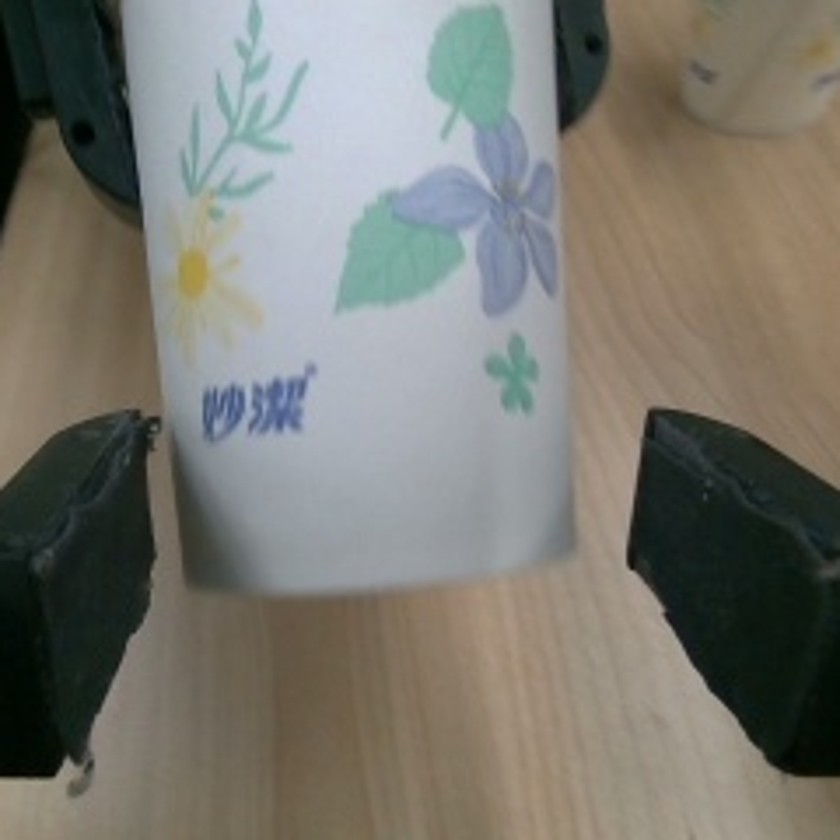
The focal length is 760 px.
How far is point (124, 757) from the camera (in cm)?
19.1
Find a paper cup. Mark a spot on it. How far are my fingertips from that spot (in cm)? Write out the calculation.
Where the fingertips would meet: pixel (390, 463), depth ≈ 11.2 cm
Paper cup: pixel (344, 127), depth ≈ 9.0 cm
Forward = object depth - fingertip depth = 9.0 - 11.2 = -2.2 cm
Right of the fingertips ≈ -0.7 cm
Down from the fingertips ≈ -4.1 cm
Total distance = sqrt(forward^2 + right^2 + down^2) = sqrt((-2.2)^2 + (-0.7)^2 + (-4.1)^2) = 4.7 cm
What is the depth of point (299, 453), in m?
0.10
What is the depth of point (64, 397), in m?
0.27
